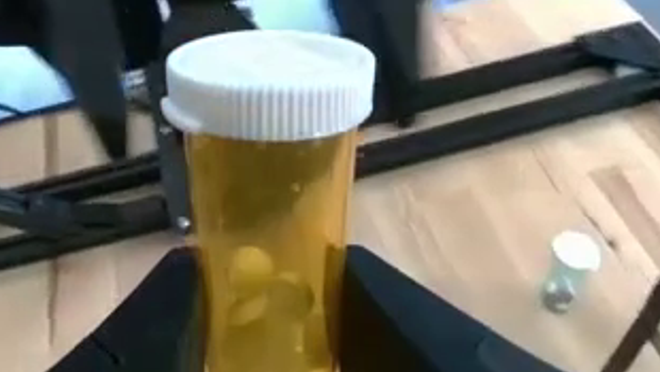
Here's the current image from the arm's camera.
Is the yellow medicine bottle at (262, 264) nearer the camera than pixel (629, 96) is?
Yep.

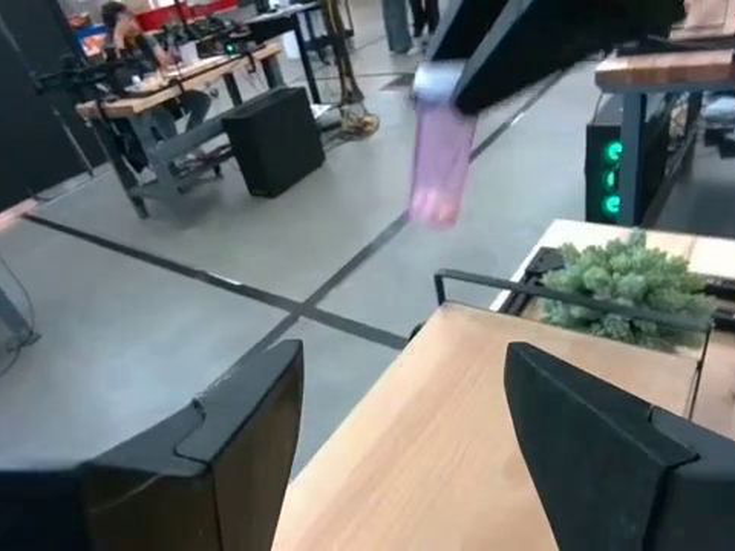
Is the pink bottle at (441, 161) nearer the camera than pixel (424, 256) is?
Yep.

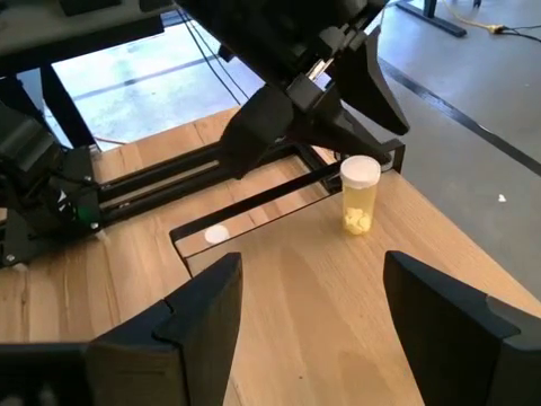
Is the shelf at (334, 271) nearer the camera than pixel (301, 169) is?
Yep.

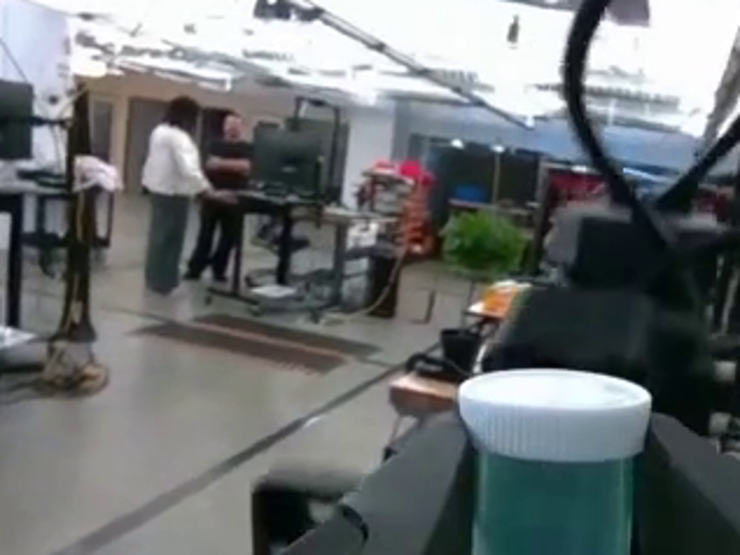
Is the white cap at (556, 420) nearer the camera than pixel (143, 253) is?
Yep.

